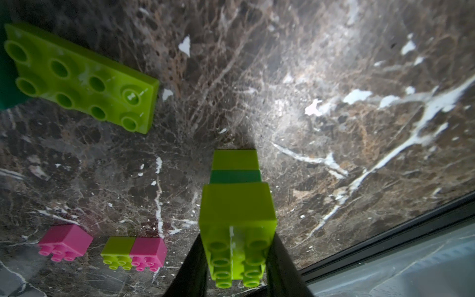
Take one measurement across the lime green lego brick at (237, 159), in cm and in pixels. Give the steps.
True size ≈ 3.0 cm
Edges: (213, 160), (257, 159)
Size in the image = √((257 - 213)² + (160 - 159)²) = 44 px
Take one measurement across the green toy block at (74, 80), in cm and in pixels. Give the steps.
True size ≈ 3.2 cm
Edges: (64, 107), (88, 49)
Size in the image = √((88 - 64)² + (107 - 49)²) = 63 px
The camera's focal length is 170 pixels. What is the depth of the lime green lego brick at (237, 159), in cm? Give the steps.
Depth = focal length × true size / size in the image = 170 × 3.0 / 44 = 11.6 cm
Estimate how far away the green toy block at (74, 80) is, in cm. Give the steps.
Depth = focal length × true size / size in the image = 170 × 3.2 / 63 = 8.6 cm
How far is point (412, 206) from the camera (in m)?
0.16
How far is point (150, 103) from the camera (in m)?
0.09
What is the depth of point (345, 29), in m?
0.08
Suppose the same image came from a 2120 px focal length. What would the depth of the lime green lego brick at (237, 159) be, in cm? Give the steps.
Depth = focal length × true size / size in the image = 2120 × 3.0 / 44 = 144.5 cm
